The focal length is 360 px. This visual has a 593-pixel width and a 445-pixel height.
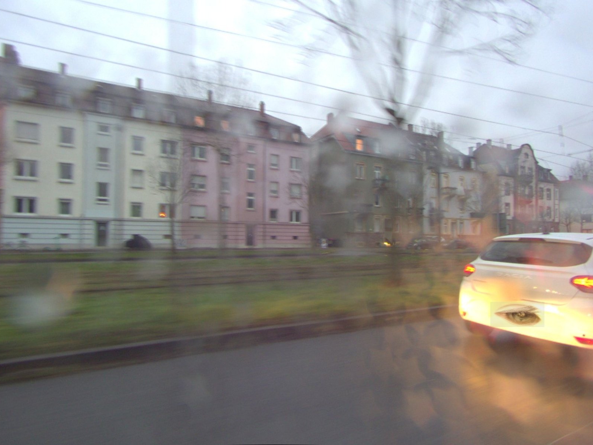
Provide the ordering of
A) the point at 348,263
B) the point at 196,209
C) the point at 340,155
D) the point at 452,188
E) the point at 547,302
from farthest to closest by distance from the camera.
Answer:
the point at 452,188, the point at 340,155, the point at 196,209, the point at 348,263, the point at 547,302

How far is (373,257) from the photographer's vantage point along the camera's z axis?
65.2 ft

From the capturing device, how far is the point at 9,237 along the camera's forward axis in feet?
95.9

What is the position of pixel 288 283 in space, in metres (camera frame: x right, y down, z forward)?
(-0.20, 1.47, 9.11)

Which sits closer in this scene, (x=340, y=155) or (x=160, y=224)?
(x=160, y=224)

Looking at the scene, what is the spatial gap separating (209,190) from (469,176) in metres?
44.7

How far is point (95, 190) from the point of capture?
107 feet

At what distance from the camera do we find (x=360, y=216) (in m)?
49.6

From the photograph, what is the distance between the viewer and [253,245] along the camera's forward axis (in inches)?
1599

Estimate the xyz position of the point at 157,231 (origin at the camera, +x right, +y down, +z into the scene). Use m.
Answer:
(-13.84, 0.84, 35.56)

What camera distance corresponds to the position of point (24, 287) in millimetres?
8511

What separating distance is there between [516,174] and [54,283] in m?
33.6

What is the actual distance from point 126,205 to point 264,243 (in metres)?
15.2

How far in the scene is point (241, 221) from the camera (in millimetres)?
40019

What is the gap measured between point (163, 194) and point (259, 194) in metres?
10.6

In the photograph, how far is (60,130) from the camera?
3165cm

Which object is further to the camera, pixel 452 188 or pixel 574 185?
pixel 452 188

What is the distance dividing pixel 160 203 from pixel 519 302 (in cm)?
3565

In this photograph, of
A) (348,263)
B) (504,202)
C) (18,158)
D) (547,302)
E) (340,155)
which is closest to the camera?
(547,302)

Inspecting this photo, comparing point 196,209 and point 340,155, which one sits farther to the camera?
point 340,155

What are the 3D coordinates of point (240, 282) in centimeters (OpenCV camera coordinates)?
(-152, 156, 985)

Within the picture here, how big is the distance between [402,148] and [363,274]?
197 inches

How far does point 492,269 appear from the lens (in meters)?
4.51
